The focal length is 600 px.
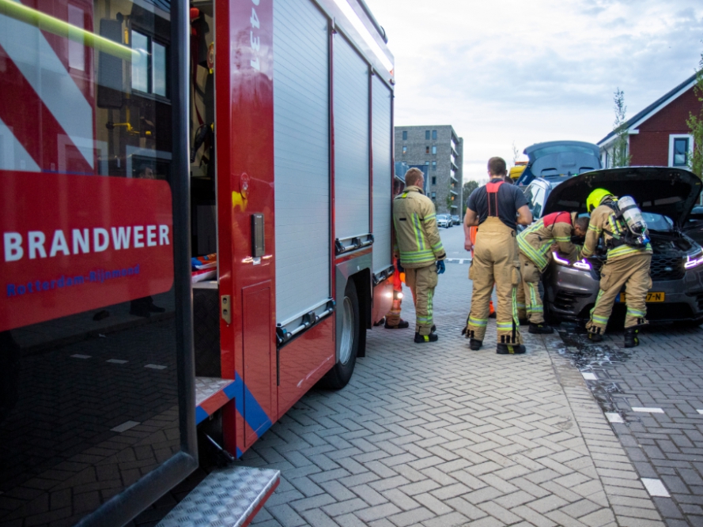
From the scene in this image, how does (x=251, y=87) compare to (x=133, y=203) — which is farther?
(x=251, y=87)

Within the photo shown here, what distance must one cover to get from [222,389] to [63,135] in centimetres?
133

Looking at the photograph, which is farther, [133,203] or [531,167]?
[531,167]

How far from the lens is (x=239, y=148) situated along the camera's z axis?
8.94 ft

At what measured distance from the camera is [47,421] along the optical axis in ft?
5.25

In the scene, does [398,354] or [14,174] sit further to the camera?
[398,354]

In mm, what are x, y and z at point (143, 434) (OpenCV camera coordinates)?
(-690, 567, 1983)

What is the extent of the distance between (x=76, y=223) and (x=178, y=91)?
706mm

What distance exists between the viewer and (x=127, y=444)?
6.23ft

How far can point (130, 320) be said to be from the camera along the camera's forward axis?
193 centimetres

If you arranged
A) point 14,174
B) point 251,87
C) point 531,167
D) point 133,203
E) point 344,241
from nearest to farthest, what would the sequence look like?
point 14,174
point 133,203
point 251,87
point 344,241
point 531,167

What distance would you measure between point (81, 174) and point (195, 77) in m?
1.63

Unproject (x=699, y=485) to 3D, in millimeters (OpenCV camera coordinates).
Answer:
(1939, 1238, 3349)

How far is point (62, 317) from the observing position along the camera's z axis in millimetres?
1622

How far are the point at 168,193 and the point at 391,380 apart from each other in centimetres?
372

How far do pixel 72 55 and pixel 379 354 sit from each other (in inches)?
200

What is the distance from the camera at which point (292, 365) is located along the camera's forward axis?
3.54 metres

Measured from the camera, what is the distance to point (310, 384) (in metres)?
3.96

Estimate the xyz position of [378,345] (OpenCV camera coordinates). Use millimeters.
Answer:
(308, 941, 6857)

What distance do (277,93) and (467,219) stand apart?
154 inches

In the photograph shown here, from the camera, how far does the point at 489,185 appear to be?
6454 mm

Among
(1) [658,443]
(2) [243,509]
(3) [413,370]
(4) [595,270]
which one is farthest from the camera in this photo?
(4) [595,270]

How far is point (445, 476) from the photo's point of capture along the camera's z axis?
11.4 feet
